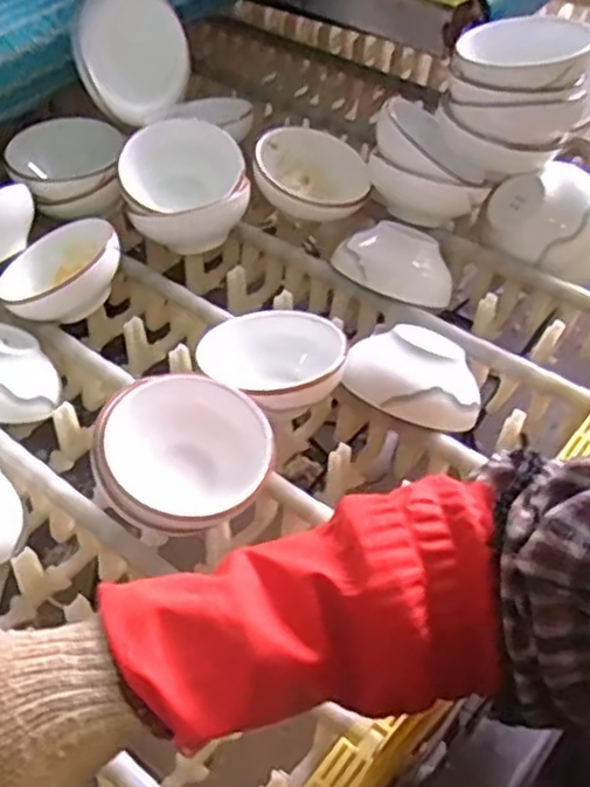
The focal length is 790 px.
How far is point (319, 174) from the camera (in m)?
0.71
